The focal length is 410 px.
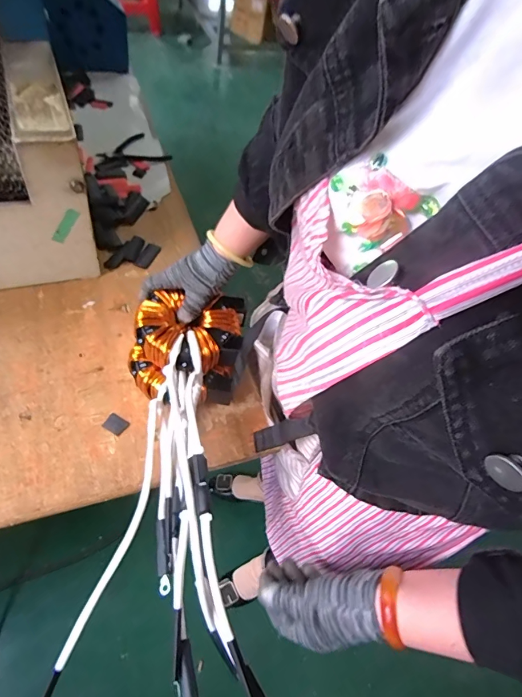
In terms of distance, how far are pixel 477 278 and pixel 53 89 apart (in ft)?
2.051

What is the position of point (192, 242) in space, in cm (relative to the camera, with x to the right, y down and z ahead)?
(-12.8, -19.4, 76.4)

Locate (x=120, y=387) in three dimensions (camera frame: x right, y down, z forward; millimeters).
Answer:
(-199, 56, 568)

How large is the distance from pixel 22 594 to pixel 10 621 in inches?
2.37

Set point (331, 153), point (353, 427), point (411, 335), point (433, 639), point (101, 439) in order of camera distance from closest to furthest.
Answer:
point (411, 335) < point (331, 153) < point (353, 427) < point (433, 639) < point (101, 439)

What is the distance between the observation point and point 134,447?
0.522m

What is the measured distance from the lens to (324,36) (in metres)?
0.256

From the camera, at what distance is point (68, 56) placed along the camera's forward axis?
1.045 m

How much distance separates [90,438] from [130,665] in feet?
2.543

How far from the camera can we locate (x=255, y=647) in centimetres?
110.6

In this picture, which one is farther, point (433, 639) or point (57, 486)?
point (57, 486)

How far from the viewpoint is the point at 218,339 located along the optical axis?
52.5 centimetres

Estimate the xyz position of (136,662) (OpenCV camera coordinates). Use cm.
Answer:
(-30.2, 76.2, 94.2)

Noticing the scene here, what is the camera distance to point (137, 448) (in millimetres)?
522

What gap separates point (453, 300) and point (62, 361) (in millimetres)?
539

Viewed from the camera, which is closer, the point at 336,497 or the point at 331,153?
the point at 331,153

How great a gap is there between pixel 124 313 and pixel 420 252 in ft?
1.756

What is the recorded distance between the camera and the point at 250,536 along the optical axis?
1131 millimetres

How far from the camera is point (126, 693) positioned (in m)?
0.902

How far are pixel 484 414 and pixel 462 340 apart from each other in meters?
0.032

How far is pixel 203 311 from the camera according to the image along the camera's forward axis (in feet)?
1.780

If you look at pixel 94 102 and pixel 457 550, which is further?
pixel 94 102

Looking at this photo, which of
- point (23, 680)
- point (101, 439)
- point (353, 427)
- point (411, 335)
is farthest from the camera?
point (23, 680)
